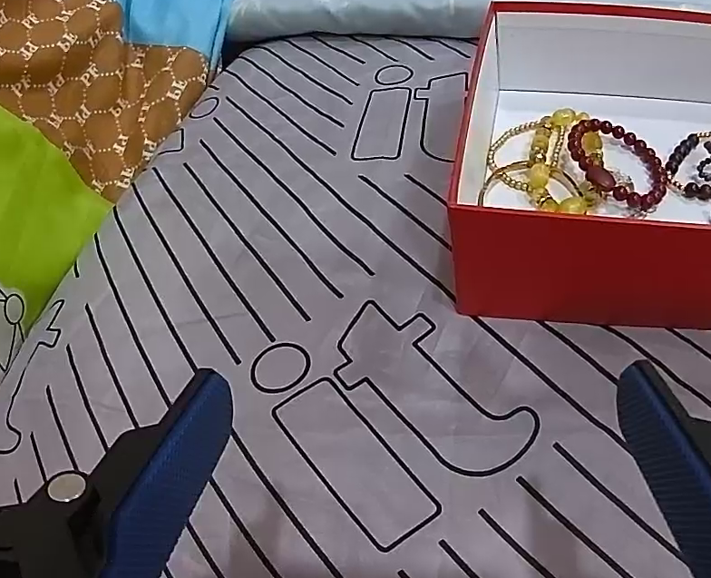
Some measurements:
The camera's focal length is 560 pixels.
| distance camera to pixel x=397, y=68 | 37.0cm. |
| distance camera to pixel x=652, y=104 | 30.0cm. |
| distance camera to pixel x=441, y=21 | 36.7cm. |
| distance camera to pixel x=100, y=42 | 38.2cm. |
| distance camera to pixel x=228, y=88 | 39.8cm. |
